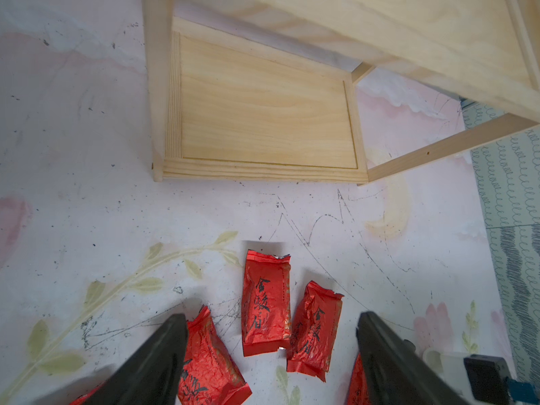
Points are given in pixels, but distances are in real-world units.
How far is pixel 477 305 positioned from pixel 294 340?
44.1 centimetres

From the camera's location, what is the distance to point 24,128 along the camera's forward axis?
20.6cm

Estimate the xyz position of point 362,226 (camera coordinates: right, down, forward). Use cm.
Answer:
(14.9, 3.5, 36.4)

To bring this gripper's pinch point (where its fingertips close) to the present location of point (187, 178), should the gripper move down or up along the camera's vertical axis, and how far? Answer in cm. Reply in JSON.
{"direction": "up", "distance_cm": 7.3}

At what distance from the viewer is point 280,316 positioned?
25.3 cm

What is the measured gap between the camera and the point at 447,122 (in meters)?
0.55

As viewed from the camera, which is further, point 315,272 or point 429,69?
point 315,272

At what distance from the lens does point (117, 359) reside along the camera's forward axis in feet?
0.68

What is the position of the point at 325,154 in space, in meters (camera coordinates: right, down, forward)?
(0.080, -0.066, 0.328)

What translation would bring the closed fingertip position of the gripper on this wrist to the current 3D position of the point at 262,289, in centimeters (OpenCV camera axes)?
(-0.9, 4.0, 15.3)

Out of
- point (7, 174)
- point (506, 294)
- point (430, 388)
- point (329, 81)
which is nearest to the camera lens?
point (430, 388)

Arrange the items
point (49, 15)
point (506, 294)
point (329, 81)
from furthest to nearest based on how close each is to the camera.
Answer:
1. point (506, 294)
2. point (329, 81)
3. point (49, 15)

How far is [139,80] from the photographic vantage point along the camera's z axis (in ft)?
0.84

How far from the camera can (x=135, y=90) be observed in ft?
0.83

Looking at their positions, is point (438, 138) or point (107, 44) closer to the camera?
point (107, 44)

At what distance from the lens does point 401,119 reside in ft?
1.52

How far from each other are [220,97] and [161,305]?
224mm

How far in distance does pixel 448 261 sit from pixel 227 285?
44.1 centimetres

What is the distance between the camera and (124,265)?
8.72 inches

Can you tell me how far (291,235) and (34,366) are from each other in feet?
0.86

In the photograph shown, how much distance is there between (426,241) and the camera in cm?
42.7

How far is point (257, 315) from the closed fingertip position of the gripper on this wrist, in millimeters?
161

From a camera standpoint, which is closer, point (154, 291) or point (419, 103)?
point (154, 291)

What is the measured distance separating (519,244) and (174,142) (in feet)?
2.53

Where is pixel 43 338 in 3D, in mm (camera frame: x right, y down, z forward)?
(-185, 104, 190)

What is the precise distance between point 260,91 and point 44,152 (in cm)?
23.4

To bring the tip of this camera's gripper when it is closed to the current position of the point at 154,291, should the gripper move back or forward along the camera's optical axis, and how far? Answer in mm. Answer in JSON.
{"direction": "forward", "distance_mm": 132}
